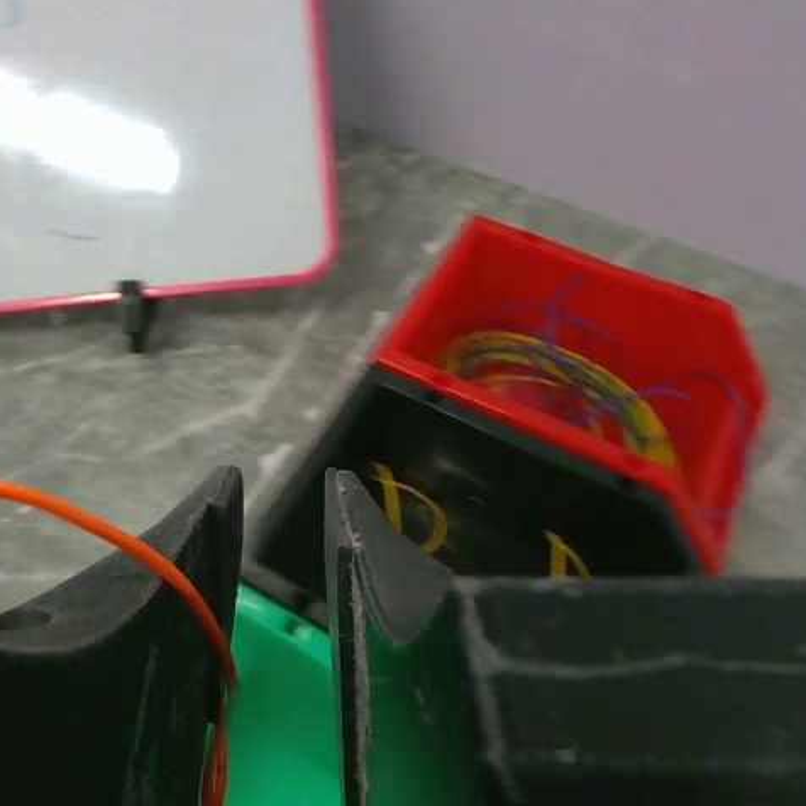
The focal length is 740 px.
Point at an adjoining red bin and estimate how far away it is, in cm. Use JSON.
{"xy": [520, 285], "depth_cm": 40.7}
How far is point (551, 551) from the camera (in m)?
0.354
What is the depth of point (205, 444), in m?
0.413
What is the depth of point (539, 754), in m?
0.030
